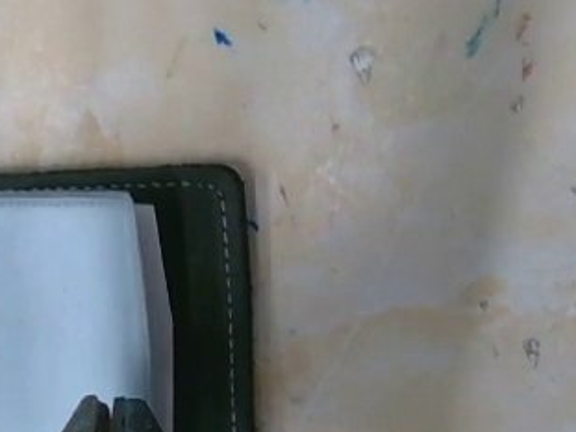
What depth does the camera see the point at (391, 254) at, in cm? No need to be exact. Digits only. 15
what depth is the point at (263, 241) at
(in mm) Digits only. 154
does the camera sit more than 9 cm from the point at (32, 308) Yes.
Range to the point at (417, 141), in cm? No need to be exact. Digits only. 14
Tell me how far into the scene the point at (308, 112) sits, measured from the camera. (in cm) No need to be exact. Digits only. 15
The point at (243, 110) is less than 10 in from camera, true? Yes.
